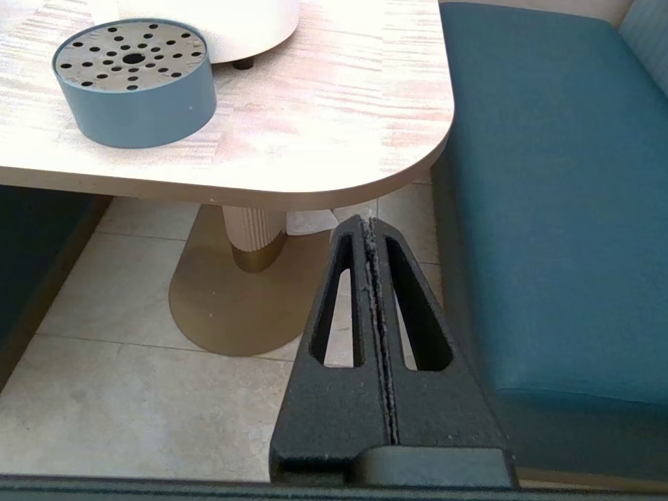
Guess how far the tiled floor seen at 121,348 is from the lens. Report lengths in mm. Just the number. 1006
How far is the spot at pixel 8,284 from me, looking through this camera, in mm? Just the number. 881
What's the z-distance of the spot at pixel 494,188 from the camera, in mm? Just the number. 791
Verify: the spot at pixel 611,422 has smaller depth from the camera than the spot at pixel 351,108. no
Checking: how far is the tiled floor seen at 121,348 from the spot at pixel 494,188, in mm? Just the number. 868
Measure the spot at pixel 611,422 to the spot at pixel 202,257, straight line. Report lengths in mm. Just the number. 976
